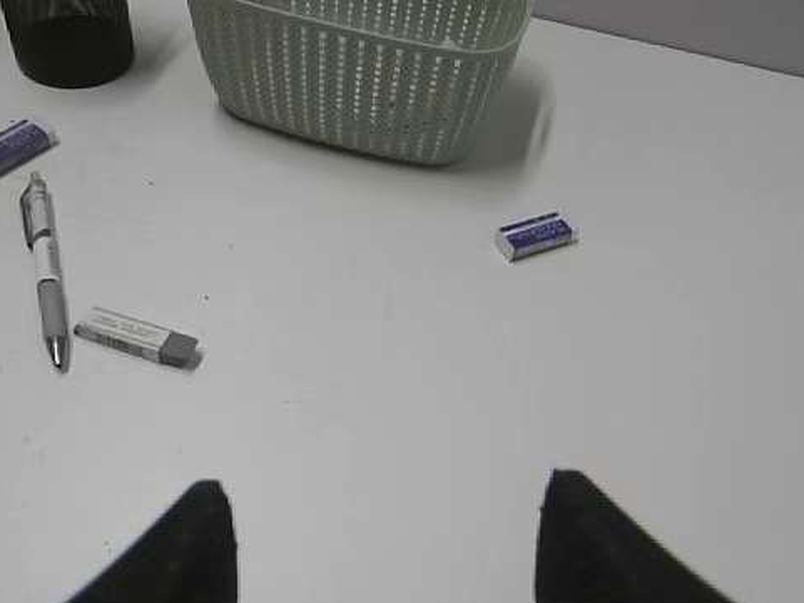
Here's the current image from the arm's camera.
Depth aside, aligning with the basket at column 393, row 79 needs a move of one centimetre right and three centimetres up.
Depth-wise, along the approach, the white pen at column 37, row 212 lies in front of the fingers by thirty-six centimetres.
From the fingertips, the distance to the blue-and-white eraser at column 547, row 233 comes to thirty-nine centimetres.
